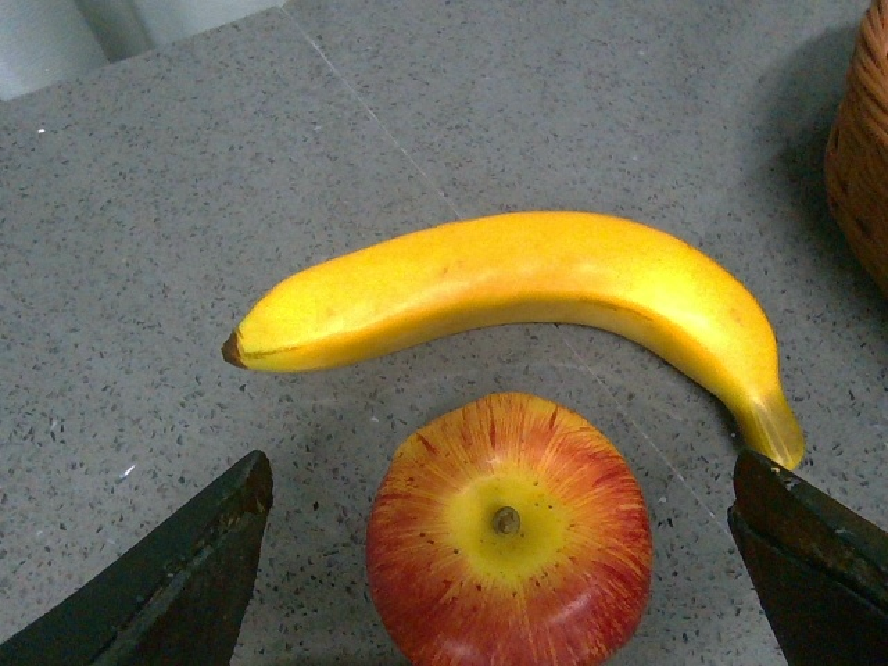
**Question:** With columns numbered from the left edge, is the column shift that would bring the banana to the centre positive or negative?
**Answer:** negative

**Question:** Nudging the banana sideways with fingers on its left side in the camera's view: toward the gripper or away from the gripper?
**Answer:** away from the gripper

